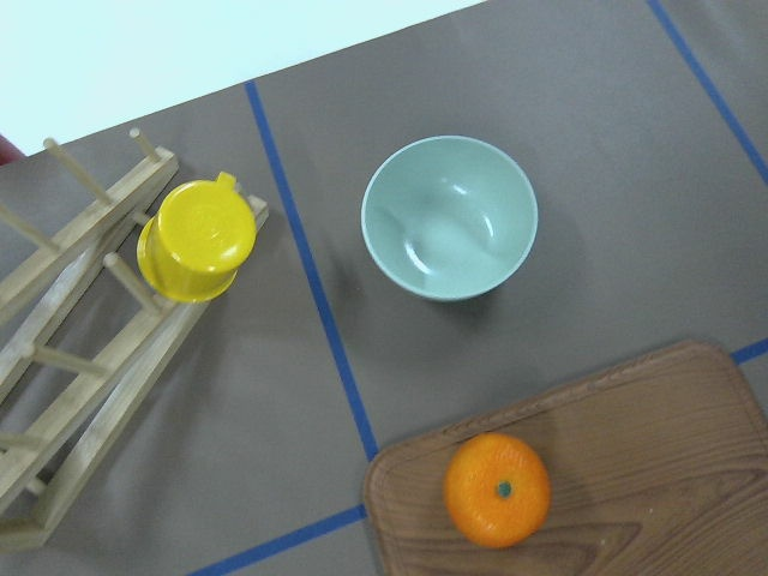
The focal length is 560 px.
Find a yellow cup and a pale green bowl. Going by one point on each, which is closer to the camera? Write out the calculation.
Yellow cup: at (193, 246), depth ≈ 37.2 cm
Pale green bowl: at (449, 215), depth ≈ 47.9 cm
Comparison: 37.2 < 47.9
Closer to the camera: yellow cup
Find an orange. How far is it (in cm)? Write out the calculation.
Location: (497, 492)
Opposite edges: (448, 513), (543, 466)
Size in pixels = √((543 − 448)² + (513 − 466)²) = 106 px
Actual size ≈ 6.9 cm
Depth = focal length × actual size / size in pixels = 560 × 6.9 / 106 = 36.5 cm
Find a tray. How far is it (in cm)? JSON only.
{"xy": [652, 447], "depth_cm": 40.9}
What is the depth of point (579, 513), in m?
0.398
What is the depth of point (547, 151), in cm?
50.3
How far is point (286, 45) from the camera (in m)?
0.651
